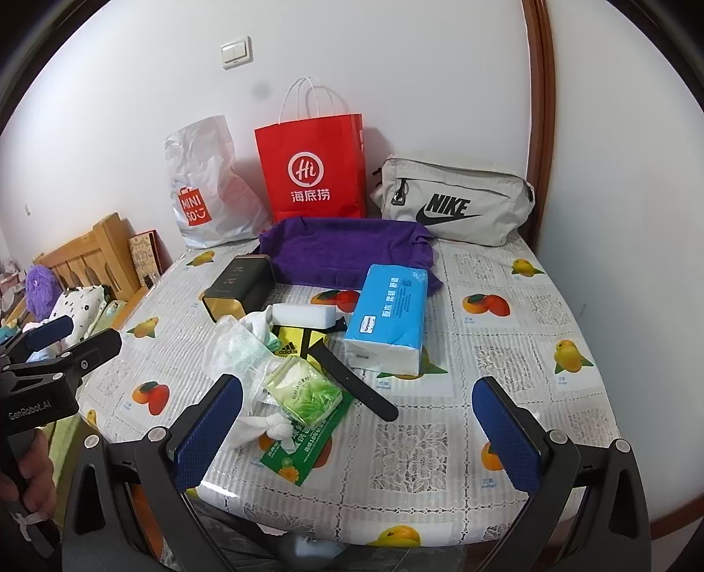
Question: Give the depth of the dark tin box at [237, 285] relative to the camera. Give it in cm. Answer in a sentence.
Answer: In this image, the depth of the dark tin box at [237, 285] is roughly 38.8 centimetres.

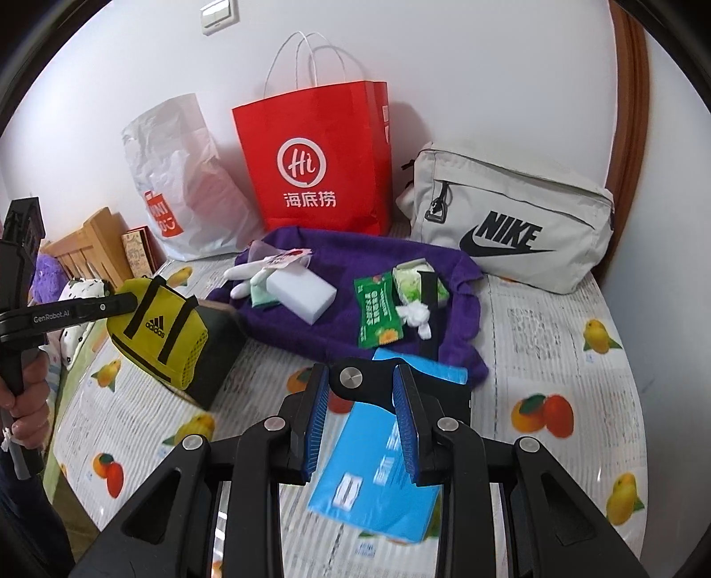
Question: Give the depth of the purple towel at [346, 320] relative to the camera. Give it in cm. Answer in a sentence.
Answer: In this image, the depth of the purple towel at [346, 320] is roughly 34.7 centimetres.

